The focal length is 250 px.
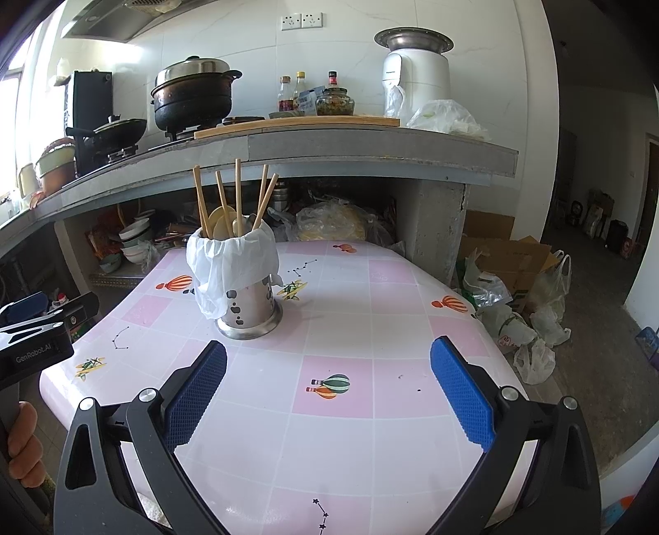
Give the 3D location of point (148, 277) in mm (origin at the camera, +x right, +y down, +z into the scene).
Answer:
(-455, 15, 534)

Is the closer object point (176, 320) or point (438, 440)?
point (438, 440)

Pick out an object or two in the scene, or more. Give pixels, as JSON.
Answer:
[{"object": "chopsticks", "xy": [238, 194]}]

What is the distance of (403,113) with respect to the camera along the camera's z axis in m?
0.52

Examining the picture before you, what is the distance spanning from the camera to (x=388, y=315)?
420 millimetres

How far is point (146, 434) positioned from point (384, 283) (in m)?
0.49

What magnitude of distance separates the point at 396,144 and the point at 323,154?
0.15 metres

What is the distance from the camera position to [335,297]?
0.47 metres

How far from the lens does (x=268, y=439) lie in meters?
0.24

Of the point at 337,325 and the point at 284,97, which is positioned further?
the point at 284,97

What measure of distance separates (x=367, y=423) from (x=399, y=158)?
1.521 ft

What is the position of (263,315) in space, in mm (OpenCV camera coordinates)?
(-99, 68, 389)

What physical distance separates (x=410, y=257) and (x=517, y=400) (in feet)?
2.05

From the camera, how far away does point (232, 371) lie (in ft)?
1.05

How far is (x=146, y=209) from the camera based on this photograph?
3.647 feet

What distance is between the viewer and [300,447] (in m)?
0.23

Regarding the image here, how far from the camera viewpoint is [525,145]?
0.85 metres

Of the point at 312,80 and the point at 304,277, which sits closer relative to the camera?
the point at 304,277
